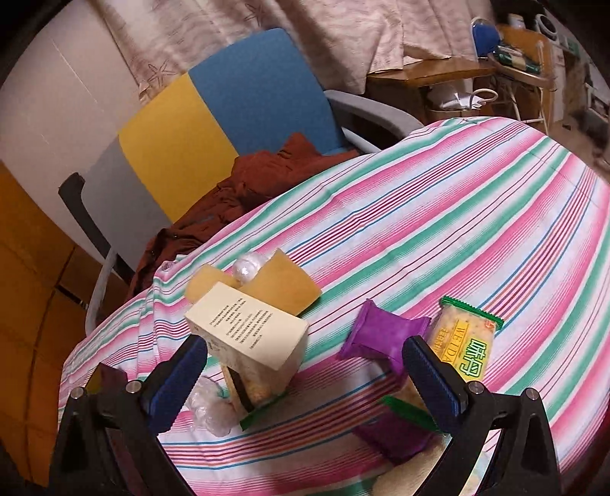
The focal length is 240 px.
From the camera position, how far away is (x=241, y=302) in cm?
19.2

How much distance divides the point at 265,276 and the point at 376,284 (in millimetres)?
106

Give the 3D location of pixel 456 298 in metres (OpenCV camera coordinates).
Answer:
(0.136, 0.028, 0.176)

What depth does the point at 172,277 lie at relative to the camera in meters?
0.375

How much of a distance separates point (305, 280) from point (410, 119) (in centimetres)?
44.1

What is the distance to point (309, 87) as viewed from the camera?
63.7cm

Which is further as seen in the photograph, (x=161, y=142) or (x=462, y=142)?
(x=161, y=142)

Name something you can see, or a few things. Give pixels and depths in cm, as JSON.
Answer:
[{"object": "counter", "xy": [477, 214], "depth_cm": 20.8}, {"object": "green-edged cracker packet", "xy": [465, 340], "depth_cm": 13.0}, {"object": "purple sachet", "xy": [381, 332], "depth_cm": 16.5}, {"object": "cream printed box", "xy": [248, 332], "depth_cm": 17.0}]

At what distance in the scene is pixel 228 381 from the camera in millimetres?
201

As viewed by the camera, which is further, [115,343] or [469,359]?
[115,343]

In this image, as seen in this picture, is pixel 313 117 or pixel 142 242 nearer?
pixel 313 117

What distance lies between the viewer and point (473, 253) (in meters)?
0.190

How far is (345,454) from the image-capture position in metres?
0.140

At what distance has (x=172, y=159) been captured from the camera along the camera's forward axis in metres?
0.689

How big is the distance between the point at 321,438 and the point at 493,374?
15.0cm

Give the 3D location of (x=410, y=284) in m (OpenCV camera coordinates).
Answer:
(0.100, 0.016, 0.205)

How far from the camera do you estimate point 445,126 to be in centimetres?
30.5

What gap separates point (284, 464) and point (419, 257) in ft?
0.764
